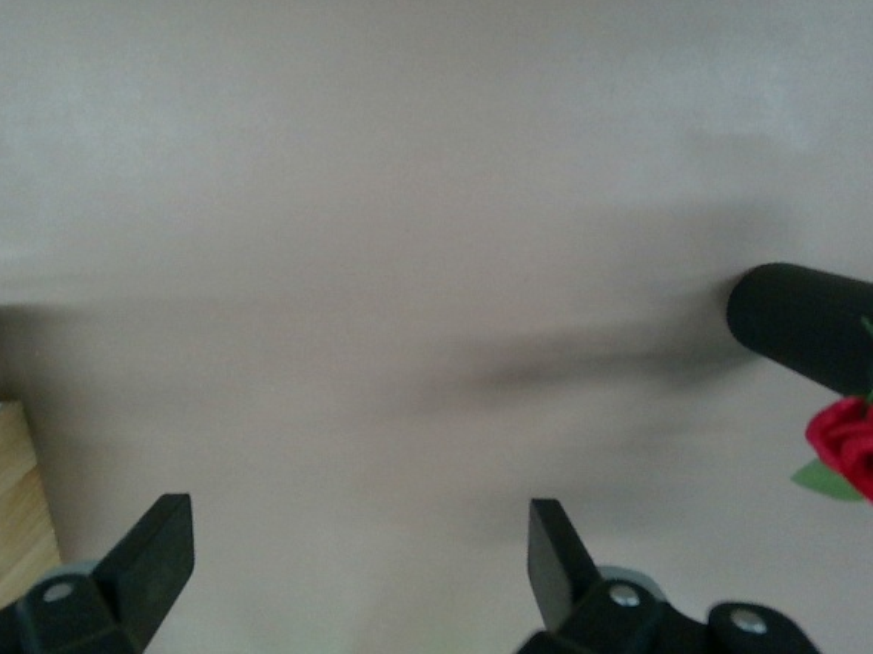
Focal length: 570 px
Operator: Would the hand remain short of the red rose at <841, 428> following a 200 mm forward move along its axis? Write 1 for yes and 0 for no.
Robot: 0
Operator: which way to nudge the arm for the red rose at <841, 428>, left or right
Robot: Right.
